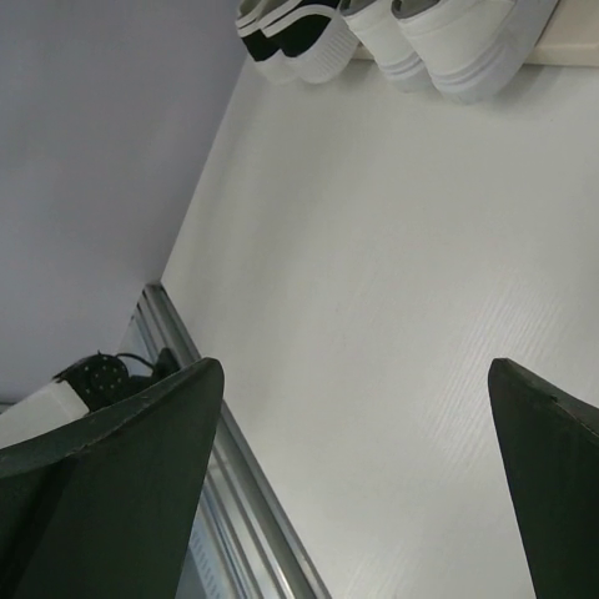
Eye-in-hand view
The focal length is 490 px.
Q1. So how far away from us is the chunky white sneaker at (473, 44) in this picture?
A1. 314 millimetres.

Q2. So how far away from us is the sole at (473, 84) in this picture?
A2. 334 millimetres.

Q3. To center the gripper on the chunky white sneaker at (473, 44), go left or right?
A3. Right.

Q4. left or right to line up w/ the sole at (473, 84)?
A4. Right.

